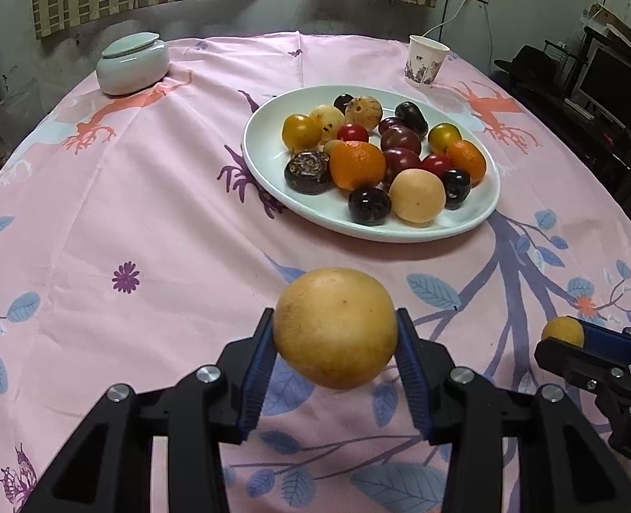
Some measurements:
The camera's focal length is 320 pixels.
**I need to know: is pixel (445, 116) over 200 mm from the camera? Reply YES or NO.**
YES

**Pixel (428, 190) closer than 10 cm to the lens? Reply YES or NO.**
NO

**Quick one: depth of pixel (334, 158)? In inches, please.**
9.6 in

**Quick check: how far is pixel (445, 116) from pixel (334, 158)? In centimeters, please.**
19.5 cm

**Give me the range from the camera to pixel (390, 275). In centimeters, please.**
22.8 cm

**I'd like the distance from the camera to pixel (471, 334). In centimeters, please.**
20.0 cm

